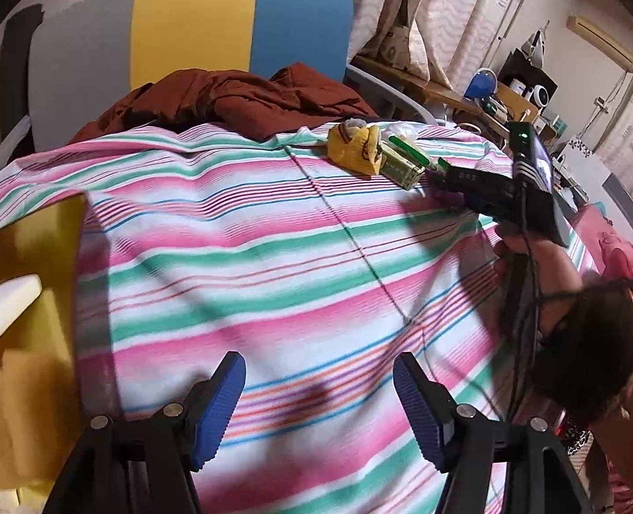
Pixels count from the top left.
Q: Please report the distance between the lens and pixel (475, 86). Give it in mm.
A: 1412 millimetres
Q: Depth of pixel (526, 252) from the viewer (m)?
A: 0.195 metres
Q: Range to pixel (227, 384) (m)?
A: 0.093 metres
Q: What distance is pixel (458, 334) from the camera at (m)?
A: 0.198 metres
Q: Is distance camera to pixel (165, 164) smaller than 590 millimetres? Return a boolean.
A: True
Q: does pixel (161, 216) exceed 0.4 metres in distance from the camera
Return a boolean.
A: False
